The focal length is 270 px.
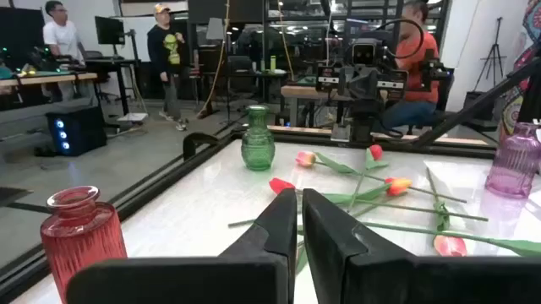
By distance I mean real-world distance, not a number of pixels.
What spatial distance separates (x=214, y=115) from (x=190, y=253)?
479.4cm

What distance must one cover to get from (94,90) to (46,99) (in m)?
0.524

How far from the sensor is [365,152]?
0.705m

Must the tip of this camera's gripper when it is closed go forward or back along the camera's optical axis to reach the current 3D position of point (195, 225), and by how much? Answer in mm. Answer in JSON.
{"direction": "forward", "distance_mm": 294}

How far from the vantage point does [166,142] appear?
3.588m

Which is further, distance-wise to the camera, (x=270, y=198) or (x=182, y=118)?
(x=182, y=118)

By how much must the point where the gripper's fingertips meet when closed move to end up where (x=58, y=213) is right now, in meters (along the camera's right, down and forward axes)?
(-0.171, 0.025, 0.094)

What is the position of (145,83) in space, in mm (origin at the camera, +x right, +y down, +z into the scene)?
(-2507, -1411, 5358)

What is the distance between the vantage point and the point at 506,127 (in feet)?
9.845

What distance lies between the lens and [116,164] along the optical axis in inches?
113.75

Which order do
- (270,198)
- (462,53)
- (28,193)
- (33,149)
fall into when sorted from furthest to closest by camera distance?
(462,53), (33,149), (28,193), (270,198)

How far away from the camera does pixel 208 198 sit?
0.483 m

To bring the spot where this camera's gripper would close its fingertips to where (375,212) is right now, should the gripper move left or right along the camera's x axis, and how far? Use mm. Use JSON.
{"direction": "right", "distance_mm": 155}

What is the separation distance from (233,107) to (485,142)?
4.841 metres

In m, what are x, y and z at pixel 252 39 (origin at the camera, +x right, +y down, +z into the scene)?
(-0.373, -2.062, 4.867)

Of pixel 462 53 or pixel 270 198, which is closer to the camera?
pixel 270 198

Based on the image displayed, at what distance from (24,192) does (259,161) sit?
8.810 ft

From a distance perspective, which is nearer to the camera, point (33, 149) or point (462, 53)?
point (33, 149)

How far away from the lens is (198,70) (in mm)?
4563

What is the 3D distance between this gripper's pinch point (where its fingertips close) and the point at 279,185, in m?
0.366

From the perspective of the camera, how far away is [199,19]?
16.356ft

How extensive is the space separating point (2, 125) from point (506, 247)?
3735 mm

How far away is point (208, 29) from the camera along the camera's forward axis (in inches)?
188.58

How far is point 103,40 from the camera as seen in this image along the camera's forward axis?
3490mm

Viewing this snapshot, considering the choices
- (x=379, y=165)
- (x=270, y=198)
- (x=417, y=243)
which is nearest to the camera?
(x=417, y=243)

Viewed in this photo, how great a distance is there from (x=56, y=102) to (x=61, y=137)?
0.434 metres

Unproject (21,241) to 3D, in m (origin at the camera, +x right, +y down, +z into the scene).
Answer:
(-1.559, 0.540, 1.679)
